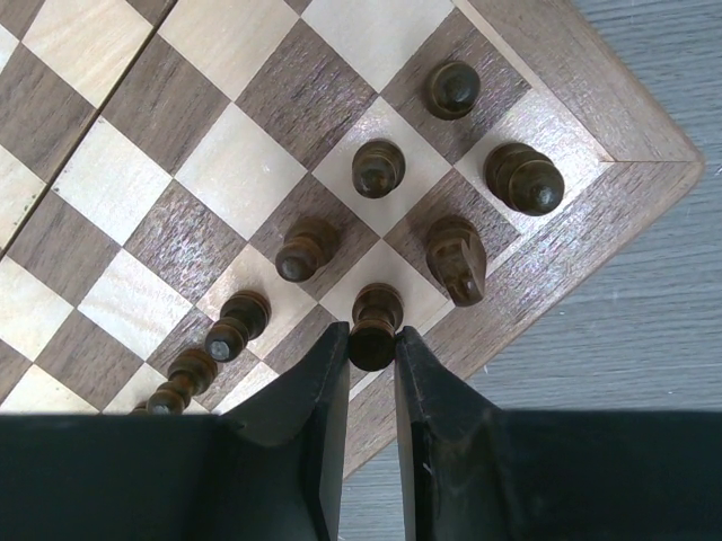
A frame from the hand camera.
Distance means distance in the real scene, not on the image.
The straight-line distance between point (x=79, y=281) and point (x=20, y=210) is 29 mm.
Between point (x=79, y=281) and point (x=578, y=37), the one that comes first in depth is point (x=578, y=37).
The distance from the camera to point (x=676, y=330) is 177 mm.
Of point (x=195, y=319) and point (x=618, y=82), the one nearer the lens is point (x=618, y=82).
